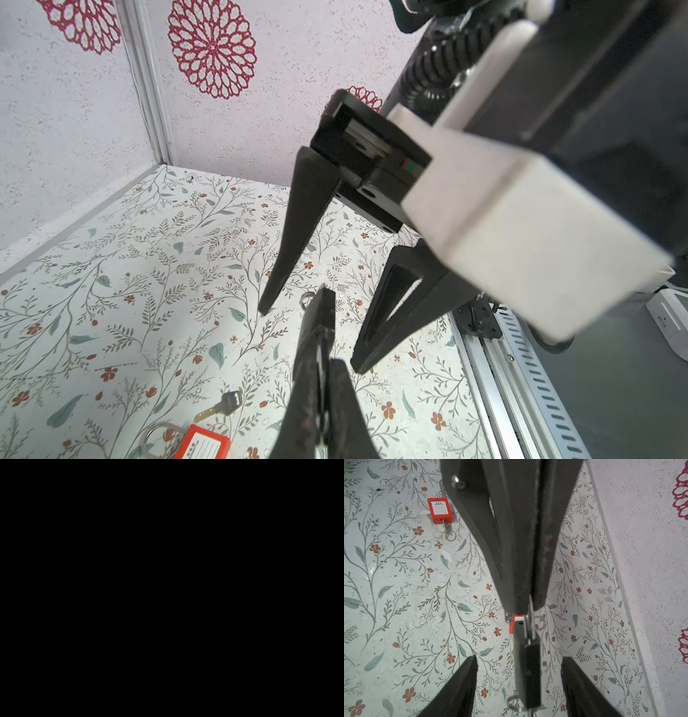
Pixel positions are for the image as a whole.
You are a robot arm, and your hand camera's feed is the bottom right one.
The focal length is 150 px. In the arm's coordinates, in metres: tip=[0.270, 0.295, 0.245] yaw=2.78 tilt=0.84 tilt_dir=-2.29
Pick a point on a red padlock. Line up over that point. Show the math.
Red padlock: at (440, 510)
Spot straight below the gripper: (518, 665)
Gap right in the image ≈ -0.097 m
Gap up in the image ≈ 0.245 m
Image right, in the arm's axes = (cos(yaw), sin(yaw)) = (cos(2.78), sin(2.78)) = (-0.935, 0.354)
Image up, in the arm's axes = (-sin(yaw), cos(yaw)) = (-0.354, -0.935)
Move = gap right · image right + gap up · image up = -0.097 · (-0.935, 0.354) + 0.245 · (-0.354, -0.935) = (0.004, -0.263) m
Target = tip + move = (0.270, 0.295) + (0.004, -0.263) = (0.274, 0.032) m
Length of the move = √(0.004² + (-0.263)²) = 0.263 m
Lined up to begin with (within 0.02 m)? 0.263 ≥ 0.02, so no
